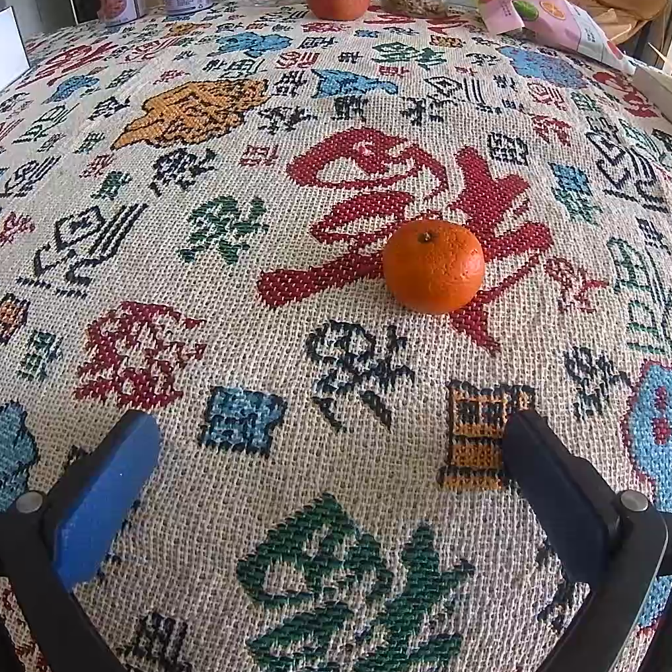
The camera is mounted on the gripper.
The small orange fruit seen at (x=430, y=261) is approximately 3.3 cm in width.
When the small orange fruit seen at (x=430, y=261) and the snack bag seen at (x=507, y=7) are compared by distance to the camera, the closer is the small orange fruit.
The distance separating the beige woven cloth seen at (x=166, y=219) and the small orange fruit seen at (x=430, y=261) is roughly 11.4 cm.
